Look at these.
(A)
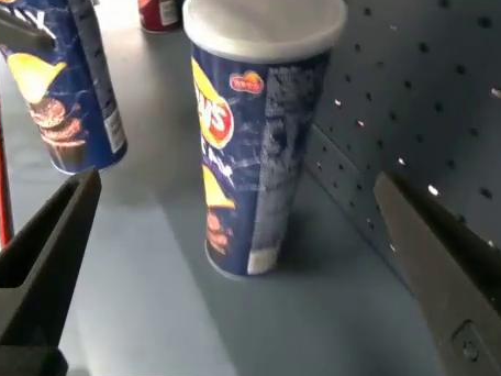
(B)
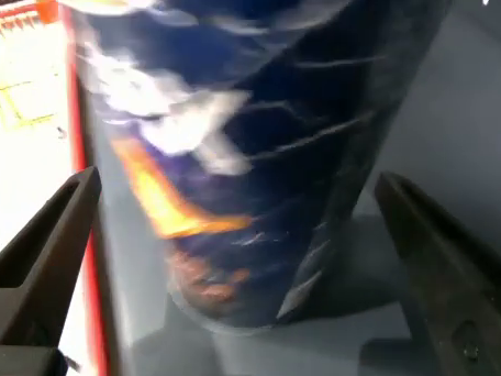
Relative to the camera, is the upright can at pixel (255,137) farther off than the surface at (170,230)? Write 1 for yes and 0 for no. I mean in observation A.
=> 0
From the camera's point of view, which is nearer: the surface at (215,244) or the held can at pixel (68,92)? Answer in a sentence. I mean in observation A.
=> It's the held can at pixel (68,92).
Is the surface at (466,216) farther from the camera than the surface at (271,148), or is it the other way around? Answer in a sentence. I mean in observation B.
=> The surface at (466,216) lies farther out.
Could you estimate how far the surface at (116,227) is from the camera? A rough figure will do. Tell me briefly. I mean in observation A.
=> Roughly 0.34 m from the viewpoint.
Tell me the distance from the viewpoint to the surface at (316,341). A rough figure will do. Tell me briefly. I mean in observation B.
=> Roughly 0.17 m from the viewpoint.
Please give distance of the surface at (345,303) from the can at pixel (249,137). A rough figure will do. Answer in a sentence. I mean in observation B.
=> It's about 0.14 m.
